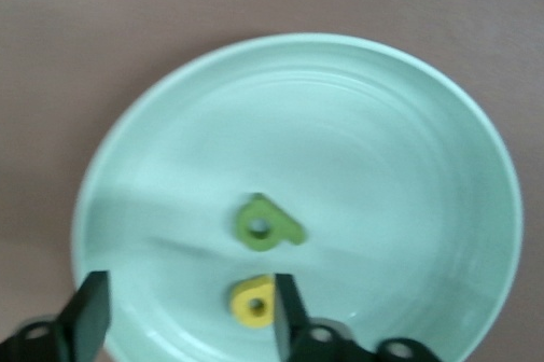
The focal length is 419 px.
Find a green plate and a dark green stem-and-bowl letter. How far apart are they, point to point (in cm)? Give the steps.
Green plate: at (391, 130), depth ≈ 19.2 cm
Dark green stem-and-bowl letter: at (264, 224), depth ≈ 20.5 cm
Difference across the image ≈ 7.3 cm
Depth difference = 20.5 - 19.2 = 1.3 cm
Distance = √(difference across the image² + depth difference²) = √(7.3² + 1.3²) = 7.4 cm
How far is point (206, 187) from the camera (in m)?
0.200
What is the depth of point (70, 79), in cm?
19.1
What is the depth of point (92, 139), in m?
0.199
